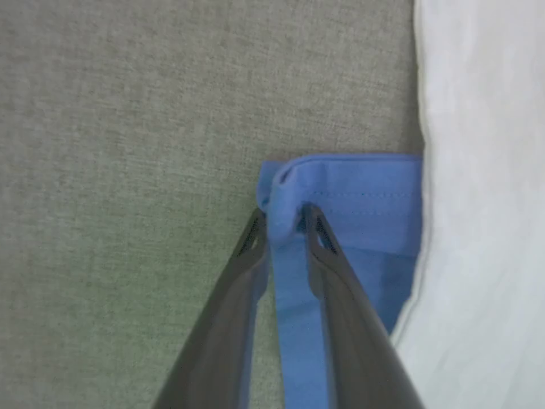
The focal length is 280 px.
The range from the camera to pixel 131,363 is 12.1 centimeters.
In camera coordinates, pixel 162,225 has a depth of 11.3 centimeters.
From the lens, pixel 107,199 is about 11.0 centimeters away.
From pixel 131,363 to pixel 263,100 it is 12.4 centimeters.
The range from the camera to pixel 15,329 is 11.5 centimeters.
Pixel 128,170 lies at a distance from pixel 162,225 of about 2.5 centimeters.
